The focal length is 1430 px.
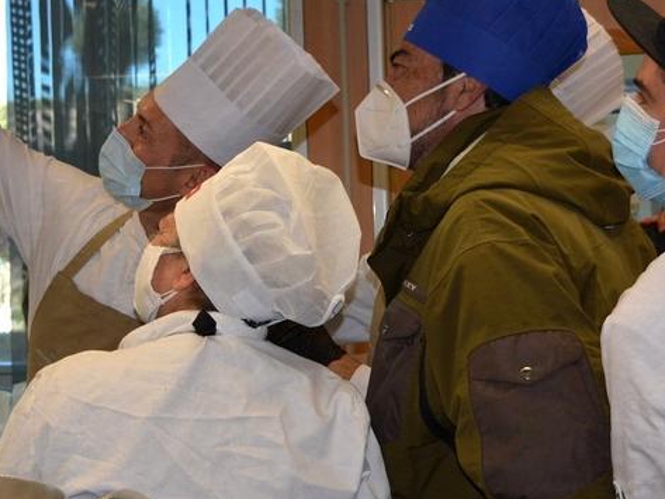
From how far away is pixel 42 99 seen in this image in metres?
3.55

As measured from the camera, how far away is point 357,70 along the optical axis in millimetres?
3624

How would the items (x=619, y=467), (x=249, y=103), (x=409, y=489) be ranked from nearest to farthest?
(x=619, y=467), (x=409, y=489), (x=249, y=103)

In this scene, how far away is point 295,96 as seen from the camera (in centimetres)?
258

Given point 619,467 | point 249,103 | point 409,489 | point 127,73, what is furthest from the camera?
point 127,73

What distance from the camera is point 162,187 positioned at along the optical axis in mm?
2516

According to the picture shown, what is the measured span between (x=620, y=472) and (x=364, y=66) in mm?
2169

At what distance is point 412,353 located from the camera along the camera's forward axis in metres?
1.94

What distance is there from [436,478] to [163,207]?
0.84 metres

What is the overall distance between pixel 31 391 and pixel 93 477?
156 mm

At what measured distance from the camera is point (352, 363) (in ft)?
7.61

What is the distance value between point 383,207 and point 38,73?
36.7 inches

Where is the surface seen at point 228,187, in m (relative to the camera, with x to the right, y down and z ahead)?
(-0.13, -0.08, 1.77)

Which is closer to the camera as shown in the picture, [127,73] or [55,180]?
[55,180]

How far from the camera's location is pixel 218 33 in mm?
2571

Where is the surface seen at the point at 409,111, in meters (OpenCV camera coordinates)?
(0.12, -0.21, 2.19)

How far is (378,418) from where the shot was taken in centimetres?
197

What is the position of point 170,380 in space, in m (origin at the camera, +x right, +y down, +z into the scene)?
(-0.19, 0.16, 1.69)

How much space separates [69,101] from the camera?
11.7 ft

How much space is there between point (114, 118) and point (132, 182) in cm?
110

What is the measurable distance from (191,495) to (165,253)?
0.39 m

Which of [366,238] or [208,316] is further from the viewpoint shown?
[366,238]

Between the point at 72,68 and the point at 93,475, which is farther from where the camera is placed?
the point at 72,68
